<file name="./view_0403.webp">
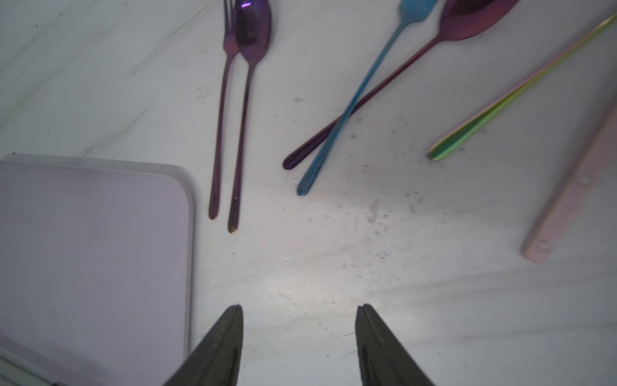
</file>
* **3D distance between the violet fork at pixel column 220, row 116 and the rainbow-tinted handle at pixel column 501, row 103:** 237 mm
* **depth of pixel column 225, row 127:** 222 mm
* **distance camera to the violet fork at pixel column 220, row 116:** 221 mm
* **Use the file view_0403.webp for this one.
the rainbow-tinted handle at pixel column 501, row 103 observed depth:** 156 mm
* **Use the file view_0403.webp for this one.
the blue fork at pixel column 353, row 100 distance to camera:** 185 mm
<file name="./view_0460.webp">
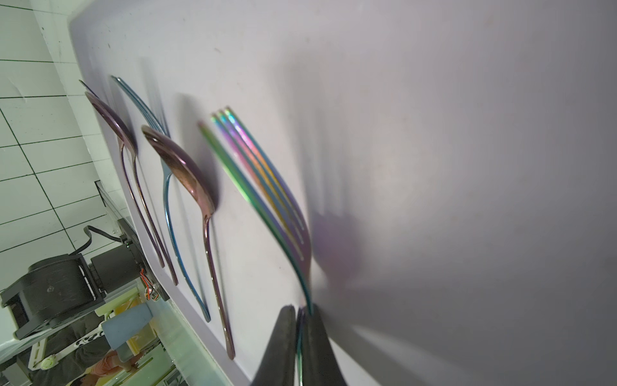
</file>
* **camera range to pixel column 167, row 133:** 126 mm
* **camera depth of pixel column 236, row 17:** 64 mm
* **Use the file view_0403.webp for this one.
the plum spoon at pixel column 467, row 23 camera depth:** 163 mm
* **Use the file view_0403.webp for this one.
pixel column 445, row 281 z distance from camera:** 167 mm
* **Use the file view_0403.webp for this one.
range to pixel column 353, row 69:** 188 mm
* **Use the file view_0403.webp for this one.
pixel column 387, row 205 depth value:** 179 mm
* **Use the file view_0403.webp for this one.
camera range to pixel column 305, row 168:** 199 mm
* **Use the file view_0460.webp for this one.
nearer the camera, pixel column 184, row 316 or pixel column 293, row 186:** pixel column 293, row 186
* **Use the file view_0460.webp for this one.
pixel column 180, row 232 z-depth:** 184 mm
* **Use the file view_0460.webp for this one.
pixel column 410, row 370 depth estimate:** 70 mm
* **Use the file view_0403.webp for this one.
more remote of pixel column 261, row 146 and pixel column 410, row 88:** pixel column 261, row 146
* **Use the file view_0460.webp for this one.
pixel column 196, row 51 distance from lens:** 82 mm
